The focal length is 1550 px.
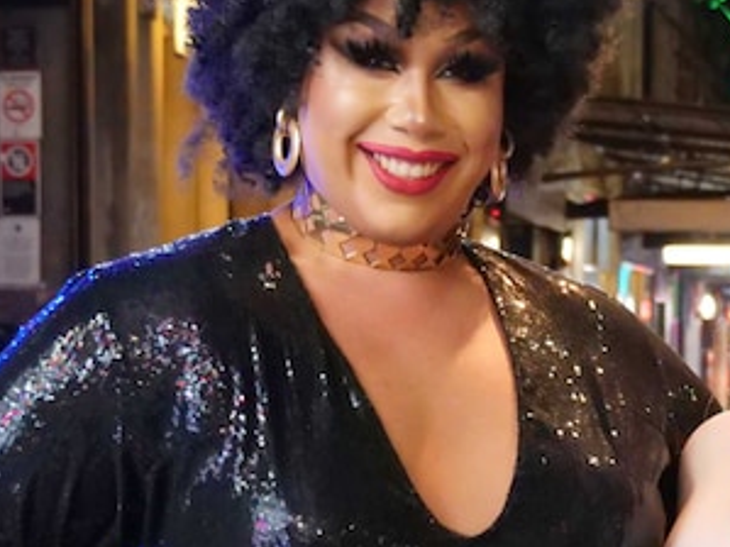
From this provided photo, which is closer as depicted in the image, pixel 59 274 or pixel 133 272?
pixel 133 272

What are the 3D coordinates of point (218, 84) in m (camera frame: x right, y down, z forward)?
(-0.20, -0.26, 2.20)

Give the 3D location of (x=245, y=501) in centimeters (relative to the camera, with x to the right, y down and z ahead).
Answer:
(-14, 26, 181)

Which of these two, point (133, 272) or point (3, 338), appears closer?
point (133, 272)

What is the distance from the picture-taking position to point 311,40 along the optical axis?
6.68 ft

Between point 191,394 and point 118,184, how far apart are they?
6249mm

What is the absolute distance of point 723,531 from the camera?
1867 mm

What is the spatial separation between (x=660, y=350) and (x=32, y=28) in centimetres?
570

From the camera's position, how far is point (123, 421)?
1856 mm

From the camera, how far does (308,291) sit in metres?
1.97

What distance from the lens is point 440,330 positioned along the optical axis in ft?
6.67

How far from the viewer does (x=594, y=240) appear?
19.6 metres

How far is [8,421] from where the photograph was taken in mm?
1869

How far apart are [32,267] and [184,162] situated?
5.00m

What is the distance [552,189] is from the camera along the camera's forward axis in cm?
1326

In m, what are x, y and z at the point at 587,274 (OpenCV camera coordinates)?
(2.23, 0.01, 15.45)

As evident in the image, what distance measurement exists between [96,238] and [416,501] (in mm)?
6313

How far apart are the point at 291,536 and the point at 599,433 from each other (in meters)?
0.44

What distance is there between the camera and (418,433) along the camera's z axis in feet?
6.26

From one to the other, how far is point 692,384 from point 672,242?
1521cm
